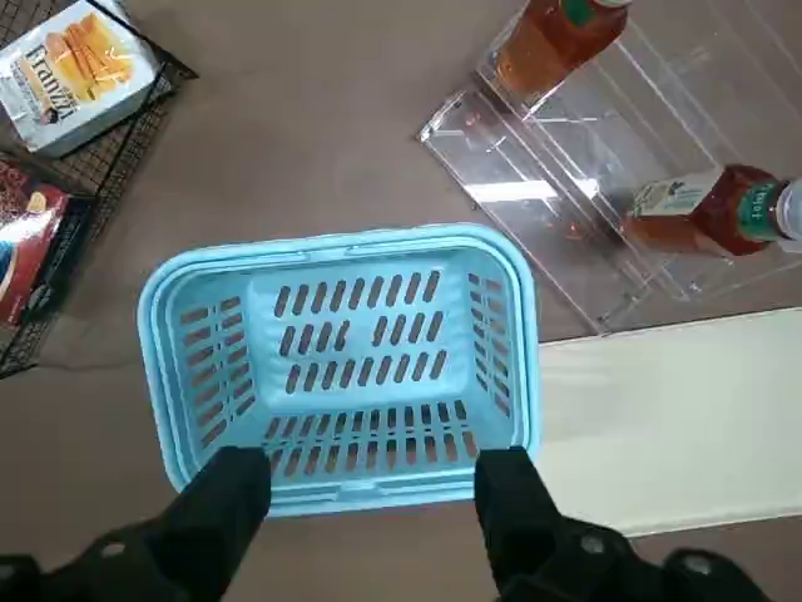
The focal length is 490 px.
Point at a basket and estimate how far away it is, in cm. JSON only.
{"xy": [369, 356], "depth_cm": 57.7}
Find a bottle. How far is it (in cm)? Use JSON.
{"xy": [731, 210], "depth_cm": 33.9}
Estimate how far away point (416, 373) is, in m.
0.581
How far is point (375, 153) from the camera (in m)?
0.545
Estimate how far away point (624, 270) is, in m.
0.564
